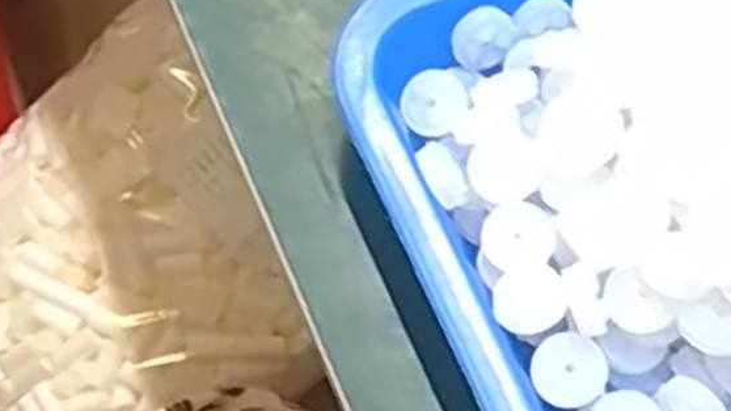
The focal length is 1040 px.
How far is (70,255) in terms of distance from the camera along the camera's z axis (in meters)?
0.912

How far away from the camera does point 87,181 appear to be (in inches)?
36.21

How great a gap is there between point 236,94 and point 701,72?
0.151 meters

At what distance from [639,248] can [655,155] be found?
28 mm

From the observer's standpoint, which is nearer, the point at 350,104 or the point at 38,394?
the point at 350,104

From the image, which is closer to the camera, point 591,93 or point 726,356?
point 726,356

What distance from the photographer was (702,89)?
0.302 meters

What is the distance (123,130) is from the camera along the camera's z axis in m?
0.924

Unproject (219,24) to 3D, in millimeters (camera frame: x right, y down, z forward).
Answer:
(-50, -62, 368)

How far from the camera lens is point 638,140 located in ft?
0.988

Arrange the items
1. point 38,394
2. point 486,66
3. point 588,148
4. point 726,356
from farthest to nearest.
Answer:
point 38,394, point 486,66, point 588,148, point 726,356

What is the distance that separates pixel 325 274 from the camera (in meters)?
0.329

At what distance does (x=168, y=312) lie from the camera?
0.888 metres

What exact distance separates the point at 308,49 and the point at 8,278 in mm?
637

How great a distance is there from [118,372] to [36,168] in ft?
0.662

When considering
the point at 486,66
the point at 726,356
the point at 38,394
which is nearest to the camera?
the point at 726,356

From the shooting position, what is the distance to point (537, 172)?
0.310m

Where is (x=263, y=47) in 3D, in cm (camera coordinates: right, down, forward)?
(-3.4, -5.4, 36.3)

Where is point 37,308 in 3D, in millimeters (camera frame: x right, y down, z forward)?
(-283, 90, 912)

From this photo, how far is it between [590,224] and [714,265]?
0.038 meters

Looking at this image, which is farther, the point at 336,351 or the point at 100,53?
the point at 100,53

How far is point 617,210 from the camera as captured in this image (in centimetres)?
29.7

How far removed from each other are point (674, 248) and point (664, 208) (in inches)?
0.48
